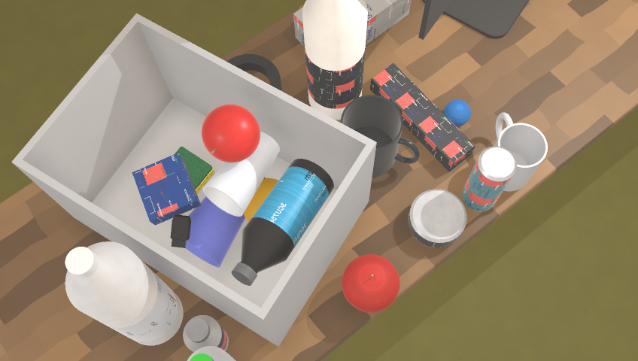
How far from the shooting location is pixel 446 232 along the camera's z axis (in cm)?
99.8

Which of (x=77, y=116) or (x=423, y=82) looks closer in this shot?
(x=77, y=116)

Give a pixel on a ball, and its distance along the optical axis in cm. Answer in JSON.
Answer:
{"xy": [457, 112], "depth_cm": 106.4}

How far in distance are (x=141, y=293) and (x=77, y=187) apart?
0.29m

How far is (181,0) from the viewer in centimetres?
195.3

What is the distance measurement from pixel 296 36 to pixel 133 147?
0.33 m

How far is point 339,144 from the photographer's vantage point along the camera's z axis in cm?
89.7

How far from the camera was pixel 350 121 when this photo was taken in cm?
105.8

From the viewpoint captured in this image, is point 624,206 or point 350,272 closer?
point 350,272

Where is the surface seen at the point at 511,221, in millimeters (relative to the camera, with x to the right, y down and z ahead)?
(480, 102, 1685)

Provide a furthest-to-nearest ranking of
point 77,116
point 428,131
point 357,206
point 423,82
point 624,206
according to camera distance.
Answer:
1. point 624,206
2. point 423,82
3. point 428,131
4. point 357,206
5. point 77,116

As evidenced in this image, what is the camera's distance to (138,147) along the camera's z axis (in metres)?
1.10

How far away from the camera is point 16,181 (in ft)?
5.76

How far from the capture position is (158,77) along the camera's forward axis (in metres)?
1.05

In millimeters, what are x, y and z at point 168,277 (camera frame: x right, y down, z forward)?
(-224, 144, 1009)

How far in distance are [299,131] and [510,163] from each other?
29.4cm

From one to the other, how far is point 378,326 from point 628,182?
73.8 cm

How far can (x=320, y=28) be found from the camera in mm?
888
